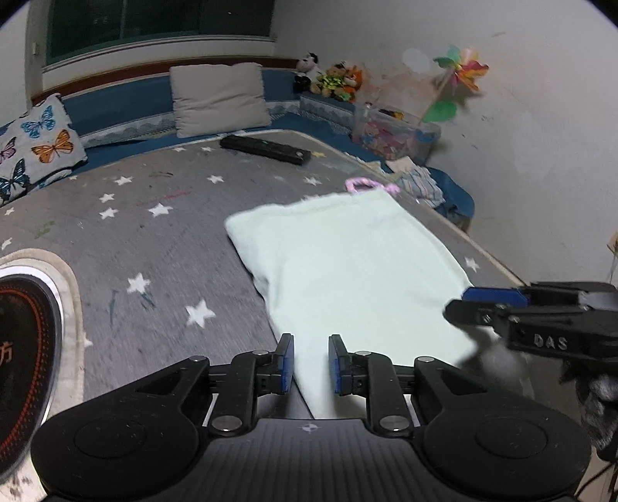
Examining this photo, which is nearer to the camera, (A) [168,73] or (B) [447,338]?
(B) [447,338]

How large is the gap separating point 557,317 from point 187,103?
178.6 centimetres

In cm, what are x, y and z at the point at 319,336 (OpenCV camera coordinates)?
(0.5, 4.5, 19.6)

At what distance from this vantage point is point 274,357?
113mm

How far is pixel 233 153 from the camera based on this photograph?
45.0 centimetres

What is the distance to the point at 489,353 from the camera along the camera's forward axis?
0.222 metres

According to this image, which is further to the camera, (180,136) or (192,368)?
(180,136)

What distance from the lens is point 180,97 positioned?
130.7 cm

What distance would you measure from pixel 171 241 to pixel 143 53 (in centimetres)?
234.0

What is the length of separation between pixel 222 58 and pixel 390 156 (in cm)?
156.1

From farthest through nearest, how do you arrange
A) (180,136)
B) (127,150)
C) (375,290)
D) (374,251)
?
(180,136)
(127,150)
(374,251)
(375,290)

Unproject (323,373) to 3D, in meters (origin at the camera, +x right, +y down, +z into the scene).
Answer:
(0.007, 0.066, 0.177)

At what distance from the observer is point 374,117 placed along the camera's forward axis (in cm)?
131.3

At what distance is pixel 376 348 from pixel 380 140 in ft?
4.599

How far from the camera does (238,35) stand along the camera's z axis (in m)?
1.877

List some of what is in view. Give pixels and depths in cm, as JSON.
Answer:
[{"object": "black remote control", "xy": [264, 148], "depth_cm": 44.7}, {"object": "grey star-patterned mat", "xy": [153, 231], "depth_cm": 27.4}, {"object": "pale mint-green garment", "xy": [348, 267], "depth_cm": 24.0}]

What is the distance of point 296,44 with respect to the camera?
1.855 metres

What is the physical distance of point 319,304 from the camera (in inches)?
8.39
